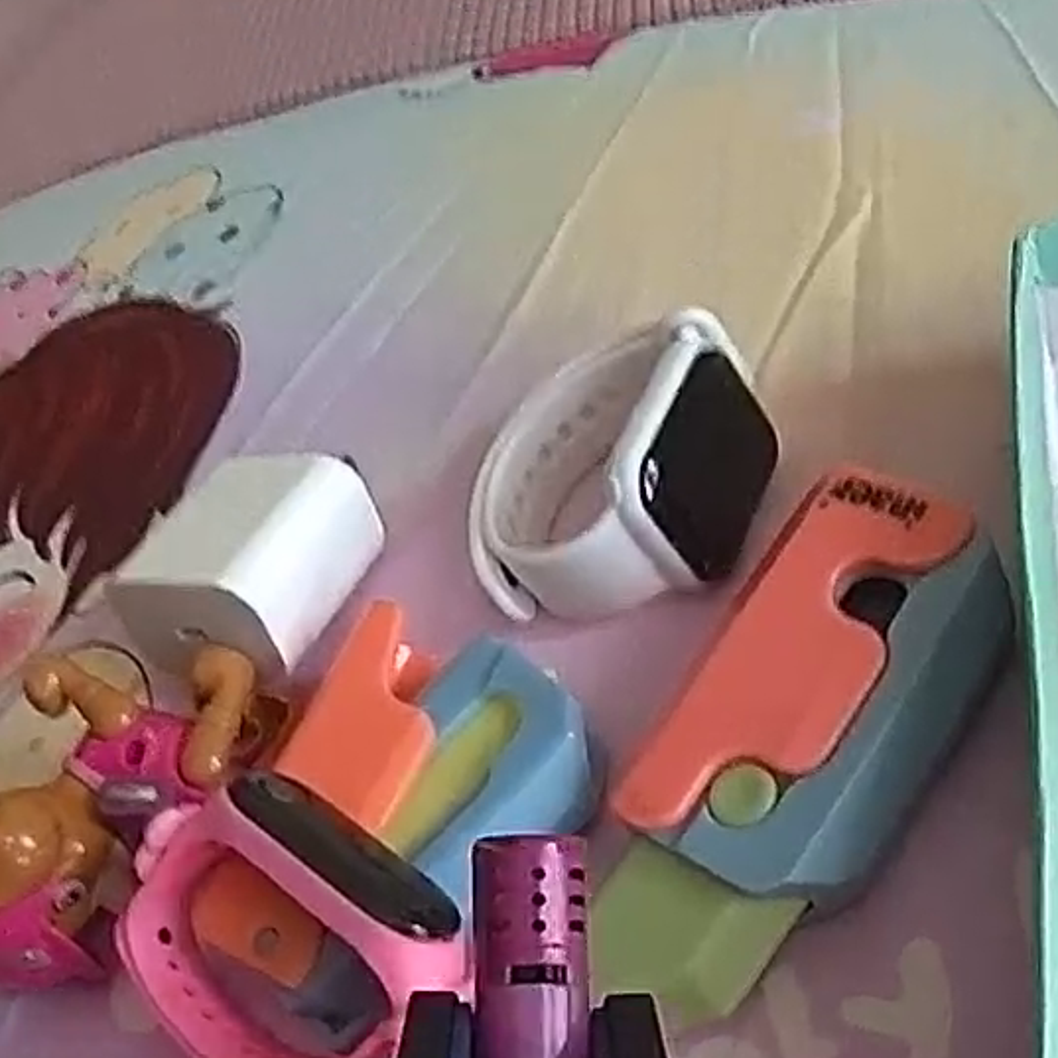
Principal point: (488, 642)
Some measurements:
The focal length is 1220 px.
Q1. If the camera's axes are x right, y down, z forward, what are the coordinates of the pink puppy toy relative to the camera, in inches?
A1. (-3.4, 1.2, 8.2)

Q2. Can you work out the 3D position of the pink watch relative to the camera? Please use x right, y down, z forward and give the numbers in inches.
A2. (-1.5, 1.6, 7.6)

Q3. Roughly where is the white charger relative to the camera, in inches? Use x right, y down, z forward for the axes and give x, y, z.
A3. (-1.9, -1.2, 8.9)

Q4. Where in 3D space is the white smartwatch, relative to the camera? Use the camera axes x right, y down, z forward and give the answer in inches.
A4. (0.8, -1.5, 7.8)

